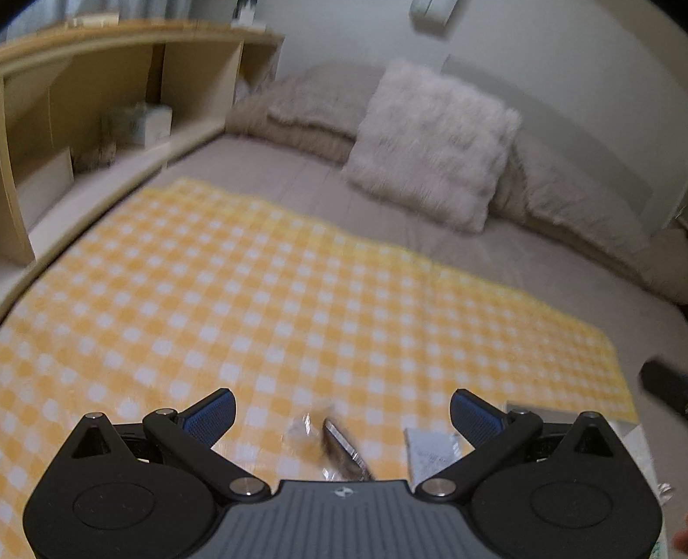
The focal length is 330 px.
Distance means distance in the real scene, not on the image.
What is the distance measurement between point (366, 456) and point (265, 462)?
0.10 meters

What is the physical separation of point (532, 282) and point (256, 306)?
0.61 metres

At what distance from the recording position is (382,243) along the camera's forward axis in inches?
23.71

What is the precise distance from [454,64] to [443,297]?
903mm

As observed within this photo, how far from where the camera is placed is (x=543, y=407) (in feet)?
1.26

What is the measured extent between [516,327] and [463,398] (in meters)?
0.47

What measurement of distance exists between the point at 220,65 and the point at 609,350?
119.3 centimetres

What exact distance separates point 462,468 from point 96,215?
553 millimetres

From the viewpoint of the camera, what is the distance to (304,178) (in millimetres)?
736

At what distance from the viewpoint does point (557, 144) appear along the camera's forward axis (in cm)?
99.7

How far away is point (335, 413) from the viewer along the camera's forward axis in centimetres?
31.3

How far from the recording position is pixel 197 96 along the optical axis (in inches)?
29.24

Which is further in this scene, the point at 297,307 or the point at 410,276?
the point at 410,276

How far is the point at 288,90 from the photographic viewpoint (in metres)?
0.78

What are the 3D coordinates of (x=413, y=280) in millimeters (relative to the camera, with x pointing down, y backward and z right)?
(1, -532, 116)

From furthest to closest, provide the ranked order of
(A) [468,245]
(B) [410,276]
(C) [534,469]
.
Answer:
(A) [468,245] → (B) [410,276] → (C) [534,469]

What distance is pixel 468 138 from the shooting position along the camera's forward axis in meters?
0.65

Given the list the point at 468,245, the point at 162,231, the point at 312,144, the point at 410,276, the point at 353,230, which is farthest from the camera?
the point at 312,144

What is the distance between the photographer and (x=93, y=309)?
29.0 centimetres

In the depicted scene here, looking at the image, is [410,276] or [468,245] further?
[468,245]

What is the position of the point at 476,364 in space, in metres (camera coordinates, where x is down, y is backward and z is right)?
(0.116, -0.422, 0.187)

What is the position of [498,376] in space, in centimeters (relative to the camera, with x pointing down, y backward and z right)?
(13.4, -41.3, 22.1)
